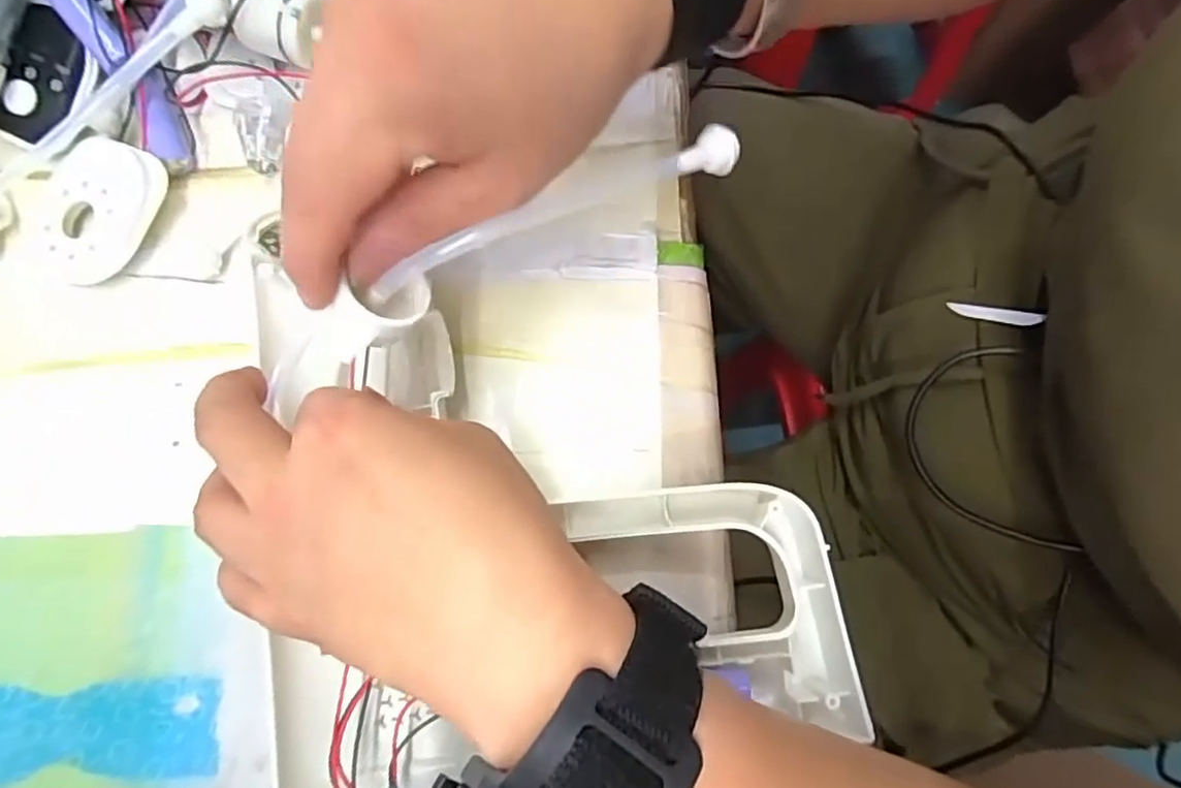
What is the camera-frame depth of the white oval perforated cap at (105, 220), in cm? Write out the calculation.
Edge pixels: (130, 145), (62, 280)
Real size across the line of sight ≈ 5.9 cm
Size in pixels = √((130 - 62)² + (280 - 145)²) = 151 px
Focal length ≈ 660 px
Distance = focal length × real size / size in pixels = 660 × 5.9 / 151 = 25.8 cm
